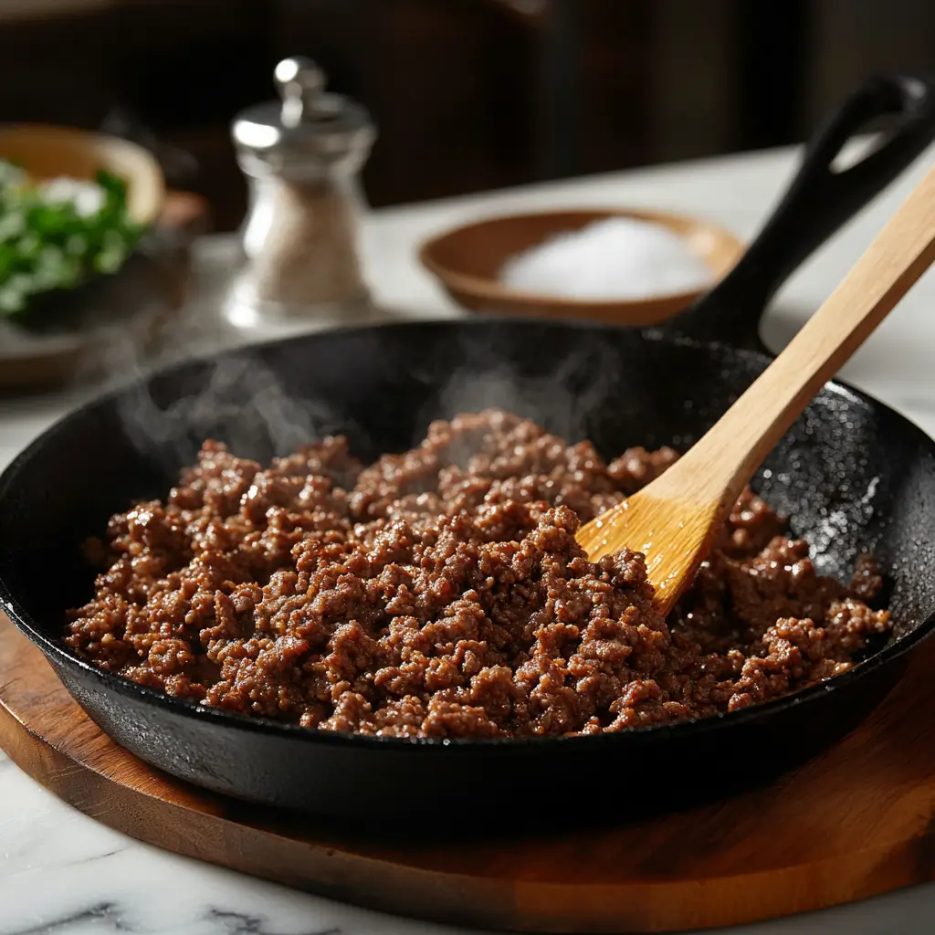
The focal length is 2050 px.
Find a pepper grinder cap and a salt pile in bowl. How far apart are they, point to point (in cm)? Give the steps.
Pepper grinder cap: at (303, 120), depth ≈ 82.1 cm
Salt pile in bowl: at (609, 264), depth ≈ 84.1 cm
Difference across the image ≈ 13.6 cm
Depth difference = 84.1 - 82.1 = 2.0 cm
Straight-line distance = √(difference across the image² + depth difference²) = √(13.6² + 2.0²) = 13.7 cm
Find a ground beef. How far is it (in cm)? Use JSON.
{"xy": [453, 591], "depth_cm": 58.2}
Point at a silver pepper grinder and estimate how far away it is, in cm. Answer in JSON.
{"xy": [300, 201], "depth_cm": 82.5}
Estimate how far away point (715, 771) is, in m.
0.540
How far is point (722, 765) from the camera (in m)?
0.539
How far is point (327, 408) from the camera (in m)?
0.712
